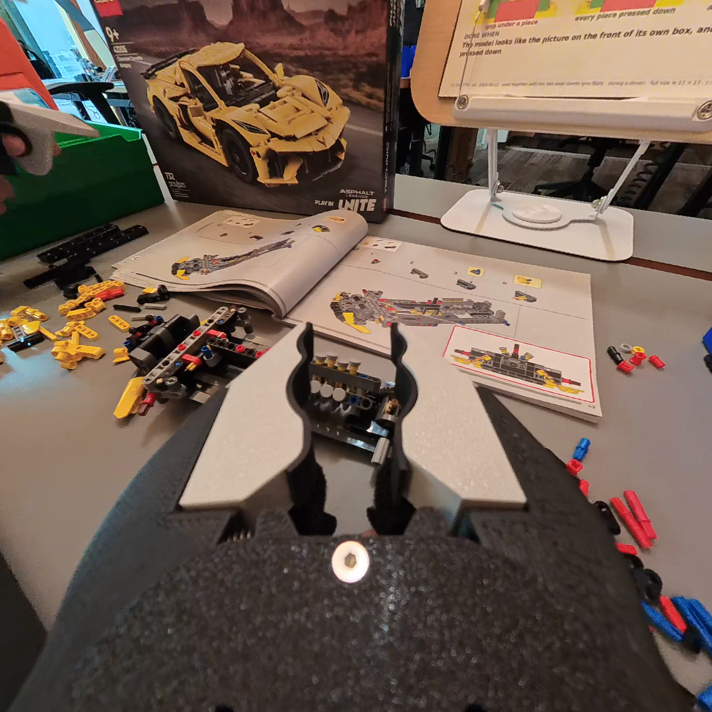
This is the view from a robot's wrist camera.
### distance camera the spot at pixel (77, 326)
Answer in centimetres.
Roughly 29.0 centimetres.

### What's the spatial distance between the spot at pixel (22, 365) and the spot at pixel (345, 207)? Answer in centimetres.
Roughly 39.4 centimetres.

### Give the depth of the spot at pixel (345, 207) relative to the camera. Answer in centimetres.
Roughly 43.2 centimetres.

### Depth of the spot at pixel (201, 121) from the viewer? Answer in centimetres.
Roughly 41.7 centimetres.

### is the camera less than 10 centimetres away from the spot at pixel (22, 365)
Nope.

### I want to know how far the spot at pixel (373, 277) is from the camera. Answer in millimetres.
Roughly 325 millimetres.

